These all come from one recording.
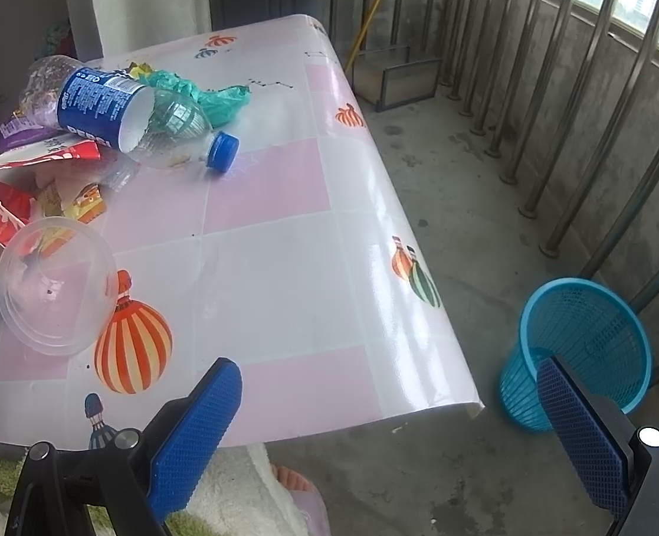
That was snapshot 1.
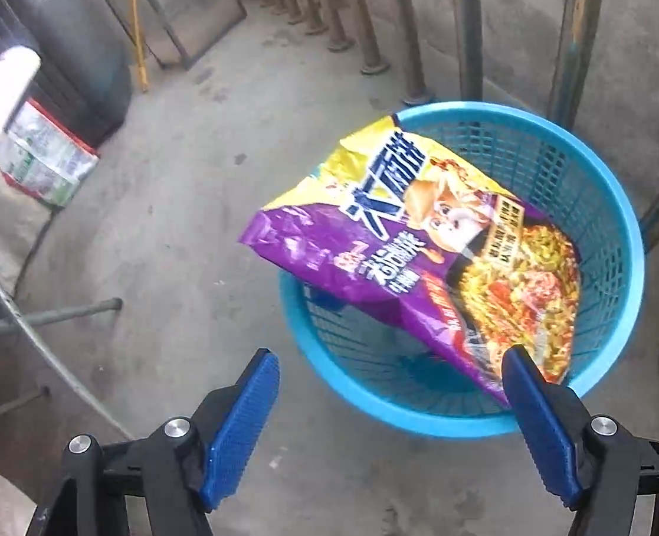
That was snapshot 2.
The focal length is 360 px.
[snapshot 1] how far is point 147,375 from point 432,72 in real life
Straight line: 1457 mm.

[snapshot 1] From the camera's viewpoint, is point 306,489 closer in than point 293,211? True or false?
false

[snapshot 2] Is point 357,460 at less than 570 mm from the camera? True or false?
true

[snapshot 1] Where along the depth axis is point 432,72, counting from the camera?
1261 mm or so.

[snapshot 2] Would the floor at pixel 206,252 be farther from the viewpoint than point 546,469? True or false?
true

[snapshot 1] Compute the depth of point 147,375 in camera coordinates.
The depth is 182 mm.

